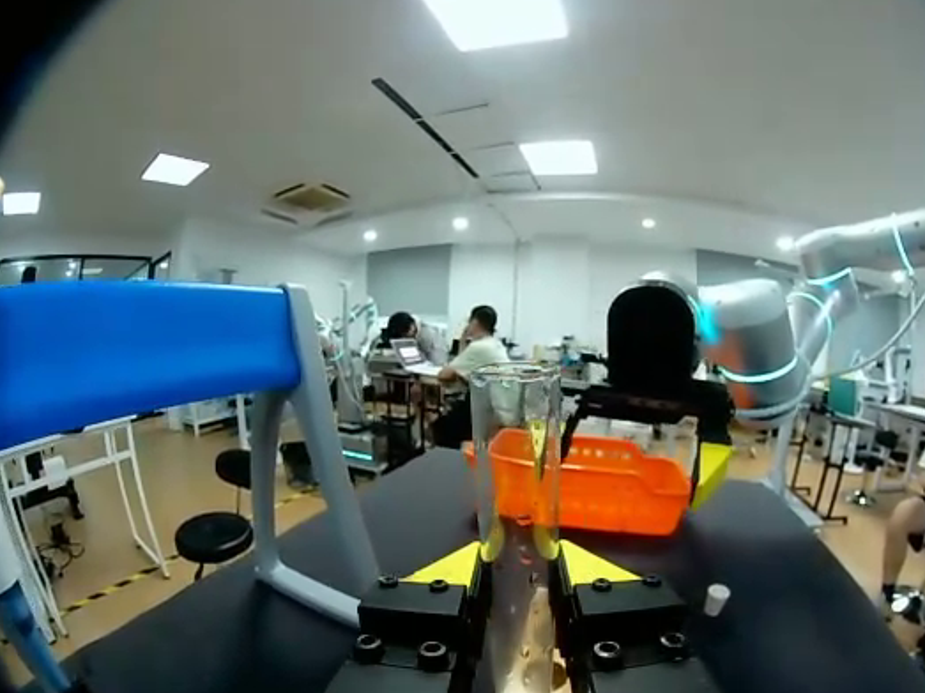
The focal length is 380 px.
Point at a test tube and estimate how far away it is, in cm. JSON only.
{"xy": [517, 396], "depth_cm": 8.4}
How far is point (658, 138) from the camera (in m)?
2.192
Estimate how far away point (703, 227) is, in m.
3.737
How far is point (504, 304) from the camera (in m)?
5.313
